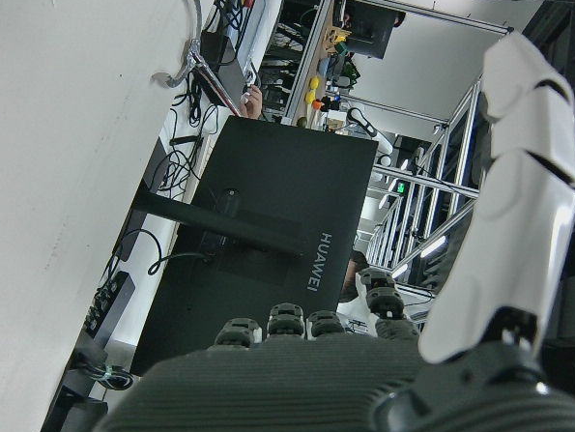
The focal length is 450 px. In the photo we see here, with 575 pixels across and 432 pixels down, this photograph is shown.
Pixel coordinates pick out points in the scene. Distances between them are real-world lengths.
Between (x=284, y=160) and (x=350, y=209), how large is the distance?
0.536ft

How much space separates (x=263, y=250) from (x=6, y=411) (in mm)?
440

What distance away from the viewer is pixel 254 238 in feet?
2.476

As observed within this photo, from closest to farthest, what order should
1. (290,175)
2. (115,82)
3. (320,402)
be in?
(320,402) < (115,82) < (290,175)

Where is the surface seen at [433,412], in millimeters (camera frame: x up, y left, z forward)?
(-37, -28, 84)

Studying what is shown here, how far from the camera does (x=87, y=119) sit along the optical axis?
1.648 ft

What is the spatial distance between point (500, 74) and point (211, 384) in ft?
0.367

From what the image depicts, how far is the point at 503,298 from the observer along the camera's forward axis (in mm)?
96

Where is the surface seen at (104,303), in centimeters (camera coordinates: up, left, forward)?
(-16.0, 33.1, 81.6)

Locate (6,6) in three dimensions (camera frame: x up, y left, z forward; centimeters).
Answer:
(16.5, 22.2, 35.7)

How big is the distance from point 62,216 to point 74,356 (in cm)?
29.1

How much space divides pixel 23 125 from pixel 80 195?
0.131 m

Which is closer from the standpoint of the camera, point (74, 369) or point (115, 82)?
point (115, 82)

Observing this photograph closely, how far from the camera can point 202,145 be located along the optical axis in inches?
43.85

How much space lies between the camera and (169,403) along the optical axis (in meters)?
0.095

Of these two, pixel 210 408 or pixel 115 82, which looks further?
pixel 115 82

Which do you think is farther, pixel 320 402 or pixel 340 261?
pixel 340 261

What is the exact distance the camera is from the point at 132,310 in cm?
98.0

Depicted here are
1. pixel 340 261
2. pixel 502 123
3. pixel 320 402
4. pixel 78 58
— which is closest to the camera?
pixel 320 402

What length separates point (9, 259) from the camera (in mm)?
434

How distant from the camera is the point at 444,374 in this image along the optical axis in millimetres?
93

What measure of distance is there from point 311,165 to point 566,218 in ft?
2.511

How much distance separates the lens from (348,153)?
0.861m
